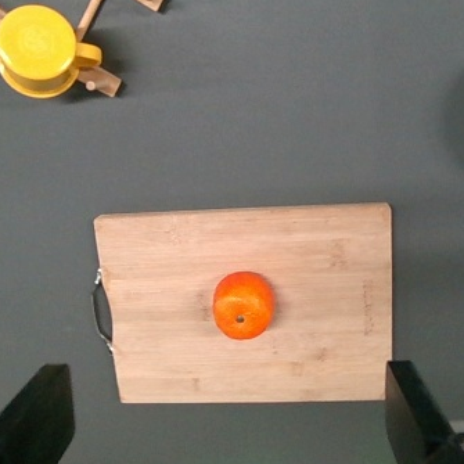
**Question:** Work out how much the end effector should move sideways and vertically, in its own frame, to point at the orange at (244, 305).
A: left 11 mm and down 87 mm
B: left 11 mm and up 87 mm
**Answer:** A

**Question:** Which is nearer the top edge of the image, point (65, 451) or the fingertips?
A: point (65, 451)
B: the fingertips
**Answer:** B

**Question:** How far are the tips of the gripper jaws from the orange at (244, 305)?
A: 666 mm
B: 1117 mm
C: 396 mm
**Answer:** C

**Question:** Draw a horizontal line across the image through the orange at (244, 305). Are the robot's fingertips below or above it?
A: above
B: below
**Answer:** B

